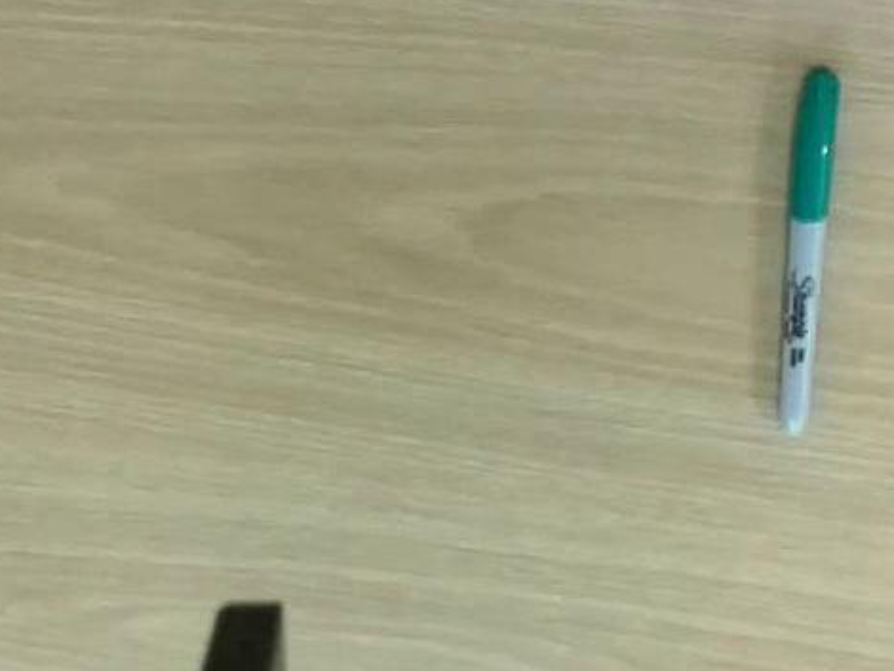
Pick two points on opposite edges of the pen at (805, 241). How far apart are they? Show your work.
Physical size ≈ 13.6 cm
Edges: (791, 434), (819, 66)
Size in pixels = √((819 − 791)² + (434 − 66)²) = 369 px
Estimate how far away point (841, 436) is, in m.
0.532
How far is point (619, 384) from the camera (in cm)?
52.7
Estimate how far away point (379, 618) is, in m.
0.594
